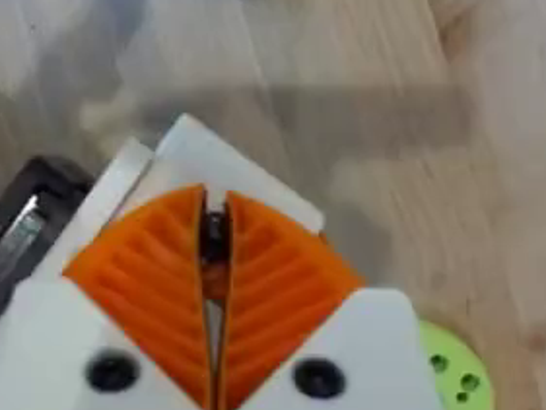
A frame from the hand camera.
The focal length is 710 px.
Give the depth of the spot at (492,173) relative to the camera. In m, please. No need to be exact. Estimated at 0.39m.
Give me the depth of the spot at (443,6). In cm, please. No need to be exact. About 37cm from the camera.
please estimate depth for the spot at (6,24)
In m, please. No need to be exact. It's 0.36m away.
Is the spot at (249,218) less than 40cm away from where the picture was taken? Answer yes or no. yes
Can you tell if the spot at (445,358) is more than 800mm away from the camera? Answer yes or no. no
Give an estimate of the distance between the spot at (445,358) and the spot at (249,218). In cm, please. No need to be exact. They're about 24cm apart.
